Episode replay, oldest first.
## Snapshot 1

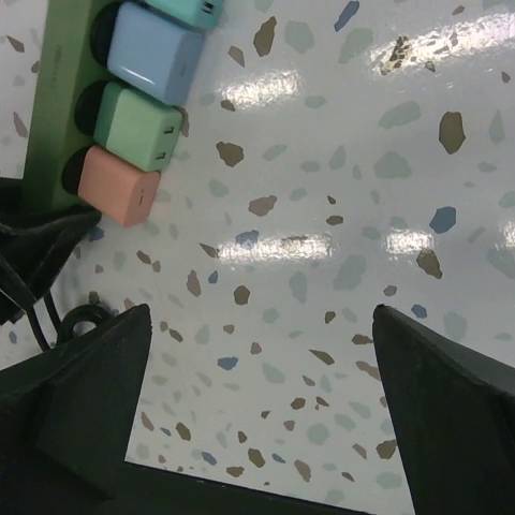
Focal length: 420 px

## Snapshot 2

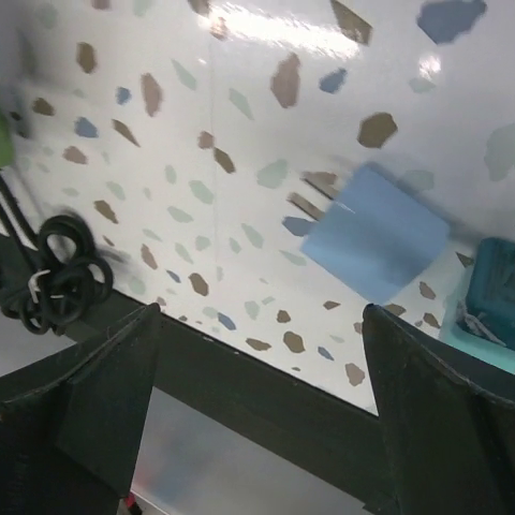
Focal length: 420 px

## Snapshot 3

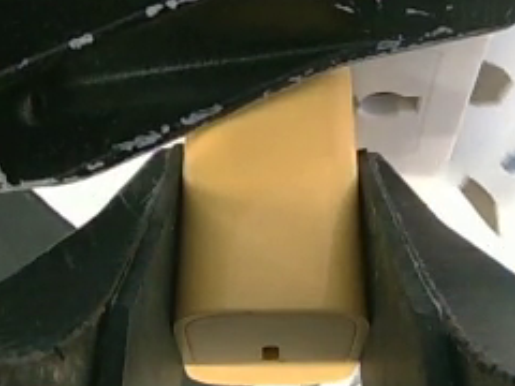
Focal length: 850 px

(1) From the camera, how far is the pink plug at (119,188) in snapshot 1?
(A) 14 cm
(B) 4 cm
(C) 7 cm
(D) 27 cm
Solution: (D) 27 cm
